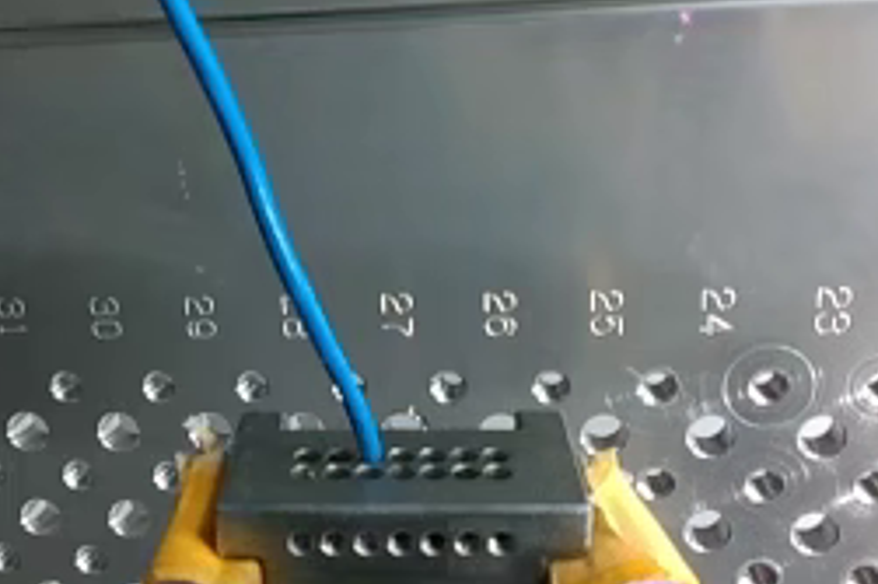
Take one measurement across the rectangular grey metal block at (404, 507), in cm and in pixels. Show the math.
True size: about 4.1 cm
Endpoints: (214, 510), (589, 506)
Size in pixels = sqrt((589 - 214)^2 + (510 - 506)^2) = 375 px
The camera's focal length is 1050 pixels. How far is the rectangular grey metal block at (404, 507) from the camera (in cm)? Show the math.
Distance = focal length * true size / size in pixels = 1050 * 4.1 / 375 = 11.5 cm
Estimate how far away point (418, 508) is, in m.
0.114
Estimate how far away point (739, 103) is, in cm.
18.4
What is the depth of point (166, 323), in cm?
21.3
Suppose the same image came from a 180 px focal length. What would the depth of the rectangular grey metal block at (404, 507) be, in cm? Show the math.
Distance = focal length * true size / size in pixels = 180 * 4.1 / 375 = 2.0 cm
